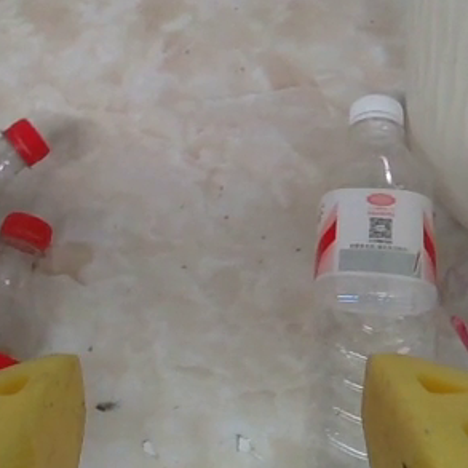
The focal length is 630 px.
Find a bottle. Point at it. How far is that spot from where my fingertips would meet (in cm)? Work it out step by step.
Where the fingertips would meet: pixel (223, 384), depth ≈ 9.3 cm
Bottle: pixel (376, 296), depth ≈ 30.3 cm
Ahead = object depth - fingertip depth = 30.3 - 9.3 = 21.0 cm
Right of the fingertips ≈ 7.5 cm
Down from the fingertips ≈ 3.7 cm
Straight-line distance = √(ahead² + right² + down²) = √(21.0² + 7.5² + 3.7²) = 22.6 cm
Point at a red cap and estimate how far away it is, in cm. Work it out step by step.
Position in the image: (21, 133)
Edge pixels: (13, 123), (41, 158)
Apparent span = √((41 - 13)² + (158 - 123)²) = 45 px
True span ≈ 2.9 cm
Depth = focal length × true span / apparent span = 630 × 2.9 / 45 = 40.6 cm
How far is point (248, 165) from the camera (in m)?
0.419
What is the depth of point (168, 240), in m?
0.400
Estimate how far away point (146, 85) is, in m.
0.470
